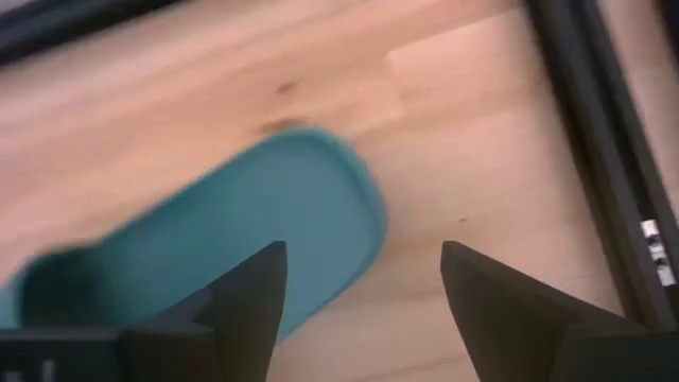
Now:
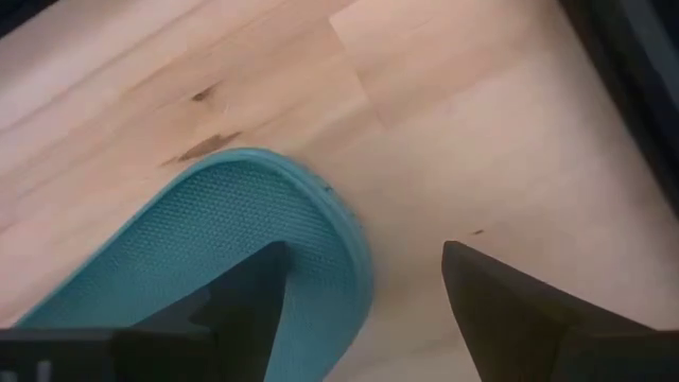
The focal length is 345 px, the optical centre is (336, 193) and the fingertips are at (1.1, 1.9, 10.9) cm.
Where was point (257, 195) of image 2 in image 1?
[314, 166]
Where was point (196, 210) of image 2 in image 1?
[267, 169]
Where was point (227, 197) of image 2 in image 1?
[292, 164]
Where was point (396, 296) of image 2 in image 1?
[395, 259]
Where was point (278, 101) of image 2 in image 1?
[339, 102]
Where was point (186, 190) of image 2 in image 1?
[261, 154]
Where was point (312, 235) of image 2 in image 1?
[347, 202]
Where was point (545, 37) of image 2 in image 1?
[532, 94]
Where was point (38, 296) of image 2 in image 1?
[125, 217]
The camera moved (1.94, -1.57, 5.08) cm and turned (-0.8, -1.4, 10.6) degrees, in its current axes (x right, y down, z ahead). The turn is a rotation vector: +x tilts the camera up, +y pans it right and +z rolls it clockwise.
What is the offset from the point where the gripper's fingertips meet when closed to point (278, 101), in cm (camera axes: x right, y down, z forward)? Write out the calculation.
In image 1: (339, 102)
Lens distortion: small
With the camera's turn undone = (339, 102) rotated by (0.8, 1.4, -10.6) degrees = (330, 97)
Shift in x = 330 - 278 = 52 px
Pixels from centre = 330 - 336 = -6 px
Depth = (focal length * move right - pixels from centre * move ahead) / shift = (345 * 1.94 - (-6) * 5.08) / 52 = (669.3 - (-30.48)) / 52 = 699.78 / 52 = 13.5 cm
Right of the camera = (x - centre x) * depth / focal length = (278 - 336) * 13.5 / 345 = -2.3 cm
Down from the camera = (y - centre y) * depth / focal length = (101 - 193) * 13.5 / 345 = -3.6 cm
Offset = (right, down, depth) - fingertips = (-2.3, -3.6, 13.5) - (1.1, 1.9, 10.9) = (-3.4, -5.5, 2.6) cm
Would closing now pinch that exact spot? no
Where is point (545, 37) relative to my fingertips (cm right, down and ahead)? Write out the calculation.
In image 1: (532, 94)
Lens distortion: small
With the camera's turn undone = (532, 94) rotated by (0.8, 1.4, -10.6) degrees = (522, 52)
Shift in x = 522 - 545 = -23 px
Pixels from centre = 522 - 336 = 186 px
Depth = (focal length * move right - pixels from centre * move ahead) / shift = (345 * 1.94 - 186 * 5.08) / (-23) = (669.3 - 944.88) / (-23) = -275.58 / (-23) = 12.0 cm
Right of the camera = (x - centre x) * depth / focal length = (545 - 336) * 12.0 / 345 = 7.3 cm
Down from the camera = (y - centre y) * depth / focal length = (37 - 193) * 12.0 / 345 = -5.4 cm
Offset = (right, down, depth) - fingertips = (7.3, -5.4, 12.0) - (1.1, 1.9, 10.9) = (6.2, -7.3, 1.1) cm
Would closing now pinch that exact spot? no
